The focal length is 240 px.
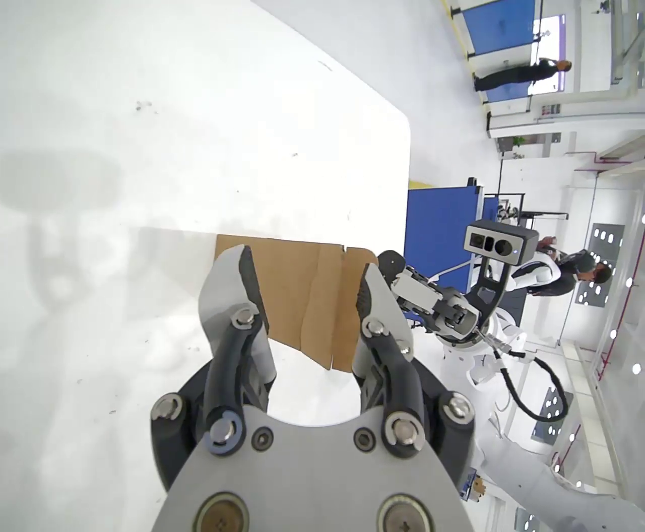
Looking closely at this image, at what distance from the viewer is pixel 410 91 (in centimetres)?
220.7

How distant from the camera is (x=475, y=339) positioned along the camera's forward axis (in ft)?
0.959

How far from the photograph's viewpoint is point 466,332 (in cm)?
26.0

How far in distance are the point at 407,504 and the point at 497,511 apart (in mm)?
6610

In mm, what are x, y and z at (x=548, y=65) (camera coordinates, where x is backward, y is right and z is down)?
(-3378, 3767, -3328)

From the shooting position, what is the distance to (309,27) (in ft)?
3.763

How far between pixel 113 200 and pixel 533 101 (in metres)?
7.589

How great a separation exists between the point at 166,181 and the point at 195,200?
28 millimetres

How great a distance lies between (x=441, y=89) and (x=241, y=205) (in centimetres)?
376.3

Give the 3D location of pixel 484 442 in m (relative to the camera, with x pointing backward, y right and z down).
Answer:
(-0.428, 0.322, 0.321)

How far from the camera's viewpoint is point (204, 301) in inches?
3.51

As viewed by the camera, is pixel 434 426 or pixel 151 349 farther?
pixel 151 349

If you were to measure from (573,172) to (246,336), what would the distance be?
757.1 centimetres

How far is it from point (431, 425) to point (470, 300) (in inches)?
11.39

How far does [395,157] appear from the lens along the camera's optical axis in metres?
0.553

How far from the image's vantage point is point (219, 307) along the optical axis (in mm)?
88

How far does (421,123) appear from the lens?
2.488 meters

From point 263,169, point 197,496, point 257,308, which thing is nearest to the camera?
point 197,496

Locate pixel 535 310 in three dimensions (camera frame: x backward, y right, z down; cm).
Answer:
(-545.0, 526.4, 90.3)

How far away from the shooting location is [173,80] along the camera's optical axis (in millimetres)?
192

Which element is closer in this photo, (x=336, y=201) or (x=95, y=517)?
(x=95, y=517)

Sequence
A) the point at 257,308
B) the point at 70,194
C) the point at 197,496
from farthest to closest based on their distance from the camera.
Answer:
the point at 70,194, the point at 257,308, the point at 197,496

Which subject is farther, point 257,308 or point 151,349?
point 151,349
